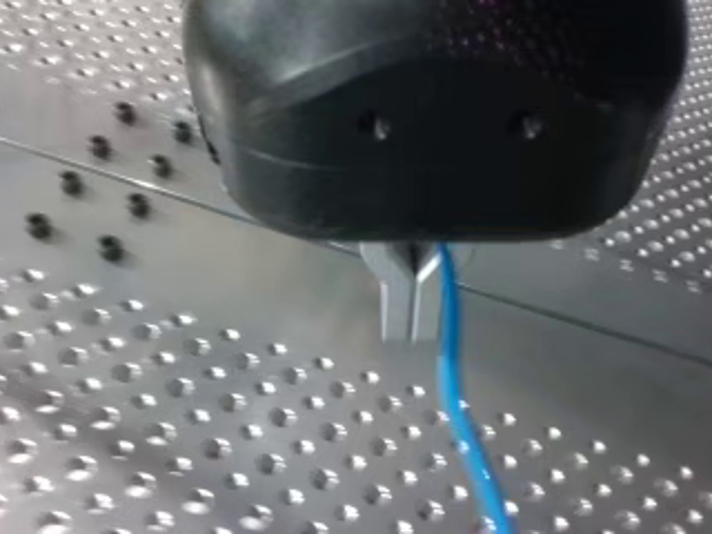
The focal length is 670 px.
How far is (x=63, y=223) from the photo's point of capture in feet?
0.964

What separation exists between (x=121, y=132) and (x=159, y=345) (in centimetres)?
13.3

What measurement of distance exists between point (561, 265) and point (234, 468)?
208 mm

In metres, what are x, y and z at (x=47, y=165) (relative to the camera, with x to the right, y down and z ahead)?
(-0.142, -0.047, 0.315)

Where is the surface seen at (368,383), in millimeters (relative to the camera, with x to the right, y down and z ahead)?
(5, 48, 277)

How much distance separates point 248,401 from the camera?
0.844 feet

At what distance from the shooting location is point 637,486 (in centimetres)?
27.6

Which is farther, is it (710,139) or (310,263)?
(710,139)

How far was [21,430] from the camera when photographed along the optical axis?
22.8 centimetres

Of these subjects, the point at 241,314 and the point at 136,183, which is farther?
the point at 136,183

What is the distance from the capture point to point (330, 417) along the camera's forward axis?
0.860 feet

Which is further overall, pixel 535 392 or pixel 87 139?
pixel 87 139

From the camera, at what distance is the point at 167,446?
237mm

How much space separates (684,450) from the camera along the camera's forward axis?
29.5cm

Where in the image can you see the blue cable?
(455, 377)

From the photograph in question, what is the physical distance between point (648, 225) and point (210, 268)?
0.871 ft

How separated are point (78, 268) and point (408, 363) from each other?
14.3cm

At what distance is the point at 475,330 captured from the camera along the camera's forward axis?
12.32 inches
